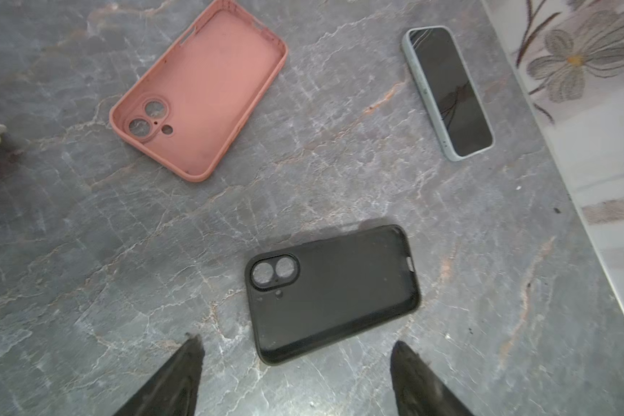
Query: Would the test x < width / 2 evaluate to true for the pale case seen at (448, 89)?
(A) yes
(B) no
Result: (B)
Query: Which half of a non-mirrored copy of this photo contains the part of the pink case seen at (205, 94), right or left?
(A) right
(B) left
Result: (B)
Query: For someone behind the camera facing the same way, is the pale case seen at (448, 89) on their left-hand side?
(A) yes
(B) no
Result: (B)
